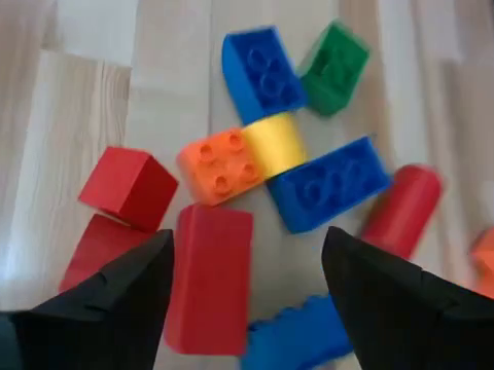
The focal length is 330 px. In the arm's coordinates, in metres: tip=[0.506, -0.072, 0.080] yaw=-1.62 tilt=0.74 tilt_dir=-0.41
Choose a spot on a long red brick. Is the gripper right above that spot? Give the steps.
Long red brick: at (208, 276)
Going straight down, the gripper lands at: (216, 258)
Error right in the picture ≈ -0.003 m
Error up in the picture ≈ -0.007 m
Picture right, in the arm's axes = (cos(yaw), sin(yaw)) = (cos(-1.62), sin(-1.62)) = (-0.049, -0.999)
Picture up, in the arm's axes = (-sin(yaw), cos(yaw)) = (0.999, -0.049)
Move = error right × picture right + error up × picture up = -0.003 × (-0.049, -0.999) + (-0.007) × (0.999, -0.049) = (-0.007, 0.003) m
New position = tip + move = (0.506, -0.072) + (-0.007, 0.003) = (0.499, -0.069) m
Distance to move = √((-0.007)² + 0.003²) = 0.008 m
Lined up (within 0.02 m)? 0.008 < 0.02, so yes
